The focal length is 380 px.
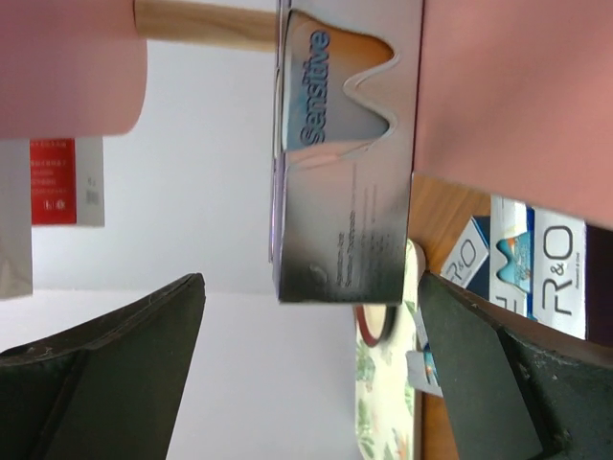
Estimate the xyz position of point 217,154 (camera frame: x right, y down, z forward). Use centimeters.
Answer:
(-15.8, -13.3, 61.8)

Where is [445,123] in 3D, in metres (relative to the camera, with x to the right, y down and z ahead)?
(0.040, -0.035, 0.115)

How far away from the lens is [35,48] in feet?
0.51

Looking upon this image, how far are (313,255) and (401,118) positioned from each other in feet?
0.19

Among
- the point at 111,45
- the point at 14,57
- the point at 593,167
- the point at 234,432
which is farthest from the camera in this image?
the point at 234,432

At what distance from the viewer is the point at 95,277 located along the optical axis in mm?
900

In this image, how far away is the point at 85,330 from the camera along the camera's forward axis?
3.50 inches

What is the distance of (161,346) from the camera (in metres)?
0.11

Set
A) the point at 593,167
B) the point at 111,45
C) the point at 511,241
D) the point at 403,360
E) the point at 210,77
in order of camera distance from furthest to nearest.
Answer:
the point at 403,360 → the point at 210,77 → the point at 511,241 → the point at 111,45 → the point at 593,167

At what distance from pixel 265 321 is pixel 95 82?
0.80m

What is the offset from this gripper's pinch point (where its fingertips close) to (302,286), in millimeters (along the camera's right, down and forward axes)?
(-3, 0, -14)

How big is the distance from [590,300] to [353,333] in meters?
0.76

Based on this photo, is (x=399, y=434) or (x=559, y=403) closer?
(x=559, y=403)

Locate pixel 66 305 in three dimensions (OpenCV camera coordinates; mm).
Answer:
(-590, 165, 888)

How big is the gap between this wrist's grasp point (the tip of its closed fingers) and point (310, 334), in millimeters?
830

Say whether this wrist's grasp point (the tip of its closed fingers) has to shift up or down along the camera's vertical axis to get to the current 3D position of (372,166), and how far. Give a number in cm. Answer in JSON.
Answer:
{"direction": "up", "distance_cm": 4.3}

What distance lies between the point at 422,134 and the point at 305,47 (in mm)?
51

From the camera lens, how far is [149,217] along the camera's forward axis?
0.74 meters

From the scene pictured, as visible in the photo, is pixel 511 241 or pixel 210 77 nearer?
pixel 511 241

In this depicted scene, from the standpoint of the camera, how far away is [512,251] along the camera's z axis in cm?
31.3

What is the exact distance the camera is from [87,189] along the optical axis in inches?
8.93

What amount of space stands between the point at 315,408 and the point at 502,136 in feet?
2.83

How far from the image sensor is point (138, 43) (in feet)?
0.89

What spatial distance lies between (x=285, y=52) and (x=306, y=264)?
75 millimetres

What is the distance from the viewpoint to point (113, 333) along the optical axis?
8.6cm

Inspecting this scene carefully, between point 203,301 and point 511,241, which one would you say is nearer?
point 203,301

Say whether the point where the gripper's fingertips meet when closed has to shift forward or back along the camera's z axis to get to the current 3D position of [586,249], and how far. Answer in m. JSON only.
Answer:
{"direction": "forward", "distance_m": 0.093}
